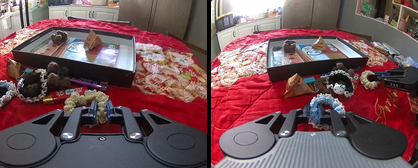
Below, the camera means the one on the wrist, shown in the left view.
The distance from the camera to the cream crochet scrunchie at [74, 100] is 147 millimetres.
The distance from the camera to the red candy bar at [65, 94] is 186 millimetres.
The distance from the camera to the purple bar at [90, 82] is 212 millimetres.
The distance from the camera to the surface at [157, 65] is 291 millimetres.
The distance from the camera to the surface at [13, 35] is 414 millimetres.
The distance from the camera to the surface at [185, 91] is 223 millimetres.
